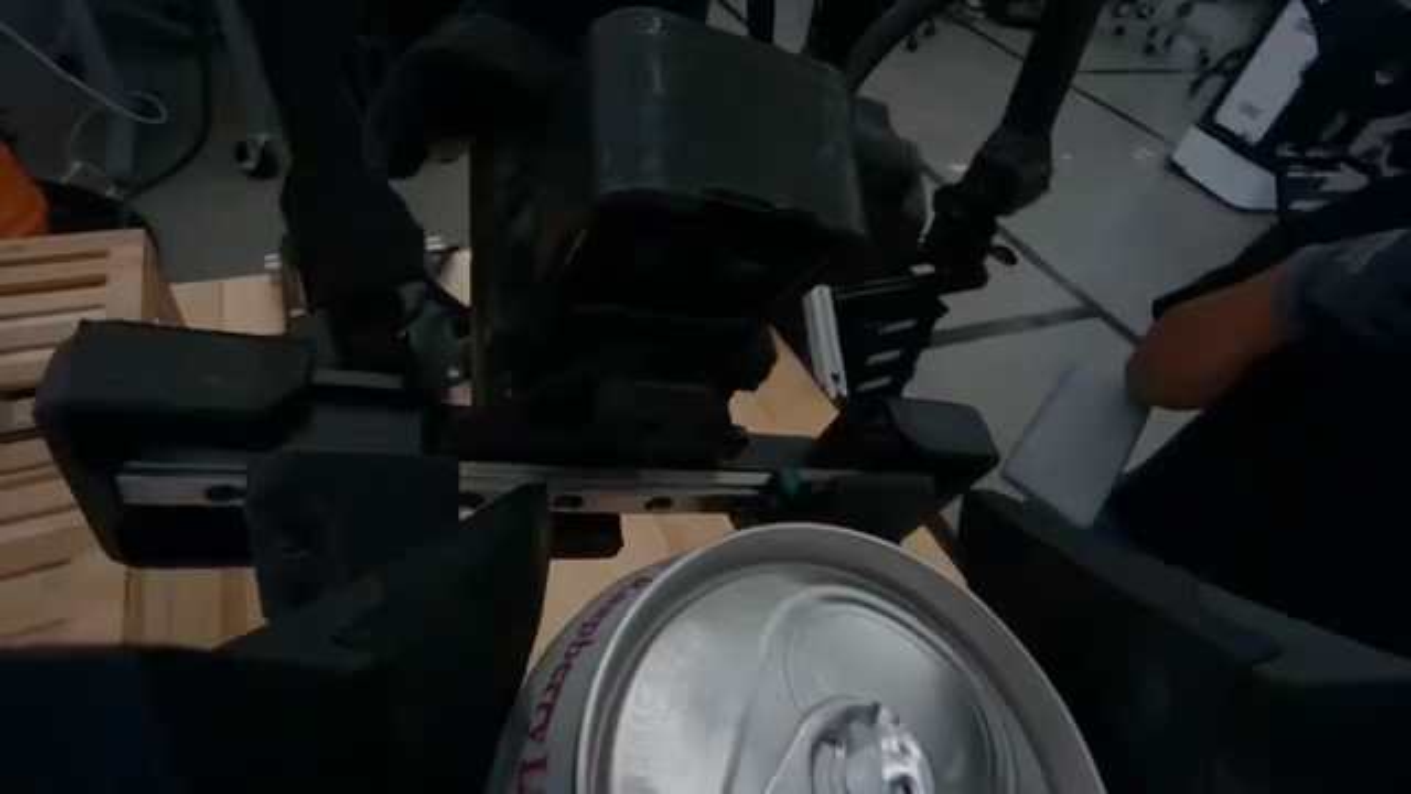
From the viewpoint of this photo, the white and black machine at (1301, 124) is 3202 mm away.
